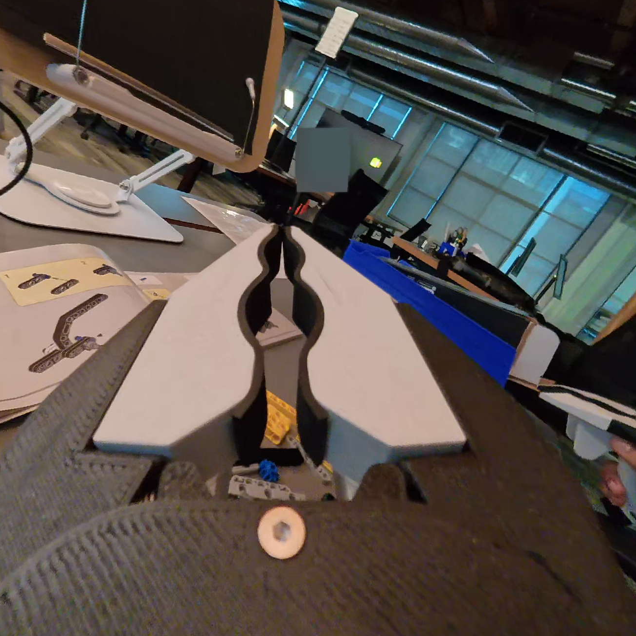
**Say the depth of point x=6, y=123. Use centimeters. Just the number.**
251.9

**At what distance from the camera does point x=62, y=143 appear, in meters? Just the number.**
2.959

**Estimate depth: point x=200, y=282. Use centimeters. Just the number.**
9.9

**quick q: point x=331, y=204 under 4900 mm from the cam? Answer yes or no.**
Yes

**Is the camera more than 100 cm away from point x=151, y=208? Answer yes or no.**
No

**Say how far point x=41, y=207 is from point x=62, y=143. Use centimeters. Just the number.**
348.1

